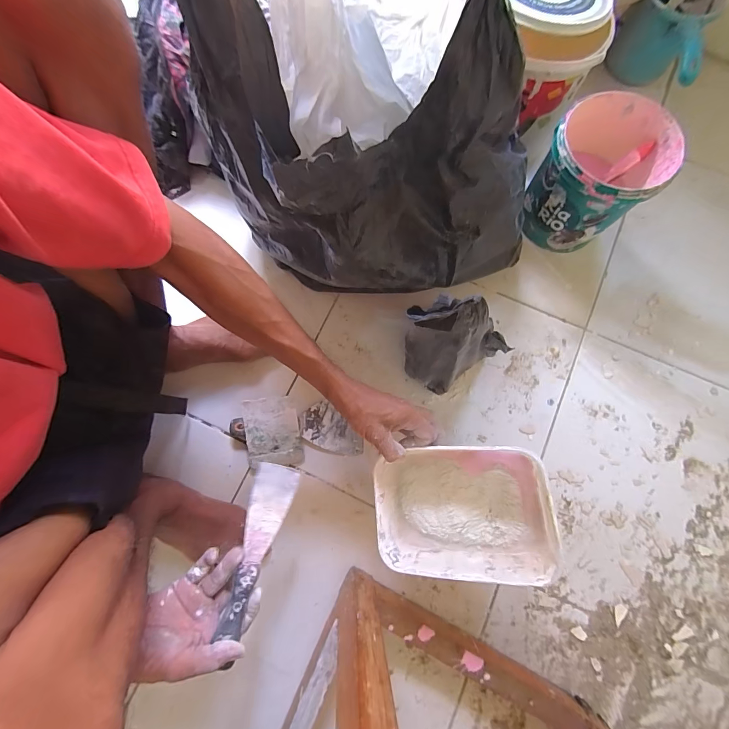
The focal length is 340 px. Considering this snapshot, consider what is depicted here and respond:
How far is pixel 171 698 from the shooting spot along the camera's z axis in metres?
0.453

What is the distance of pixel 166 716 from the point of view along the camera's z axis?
0.447m

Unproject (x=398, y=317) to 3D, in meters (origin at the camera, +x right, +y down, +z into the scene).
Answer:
(0.058, -0.079, 0.572)

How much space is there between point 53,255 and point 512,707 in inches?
28.03

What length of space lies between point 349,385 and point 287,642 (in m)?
0.387

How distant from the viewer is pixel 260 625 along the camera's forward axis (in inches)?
18.87

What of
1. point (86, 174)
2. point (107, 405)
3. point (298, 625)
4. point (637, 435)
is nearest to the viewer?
point (86, 174)

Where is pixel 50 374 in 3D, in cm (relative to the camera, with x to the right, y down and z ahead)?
(-23.7, 0.7, 25.5)

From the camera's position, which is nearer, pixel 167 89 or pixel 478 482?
pixel 478 482

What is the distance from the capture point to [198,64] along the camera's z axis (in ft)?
1.054

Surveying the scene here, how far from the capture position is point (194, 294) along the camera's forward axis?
325 mm

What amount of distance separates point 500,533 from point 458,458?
10.0 cm

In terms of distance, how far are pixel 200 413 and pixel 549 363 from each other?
1.875 ft

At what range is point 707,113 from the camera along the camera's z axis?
759mm

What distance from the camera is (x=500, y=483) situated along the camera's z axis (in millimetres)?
426

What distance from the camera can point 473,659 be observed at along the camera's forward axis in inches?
16.80

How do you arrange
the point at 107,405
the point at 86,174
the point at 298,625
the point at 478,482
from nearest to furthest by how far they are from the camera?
1. the point at 86,174
2. the point at 107,405
3. the point at 478,482
4. the point at 298,625

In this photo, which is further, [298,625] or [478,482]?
[298,625]

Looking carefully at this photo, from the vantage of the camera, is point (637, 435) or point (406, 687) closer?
point (406, 687)

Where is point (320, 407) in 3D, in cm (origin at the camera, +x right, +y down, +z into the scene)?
(-6.9, 6.8, 53.4)

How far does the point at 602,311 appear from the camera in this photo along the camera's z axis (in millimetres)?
574

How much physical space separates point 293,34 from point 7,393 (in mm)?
409

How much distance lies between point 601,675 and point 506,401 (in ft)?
1.280
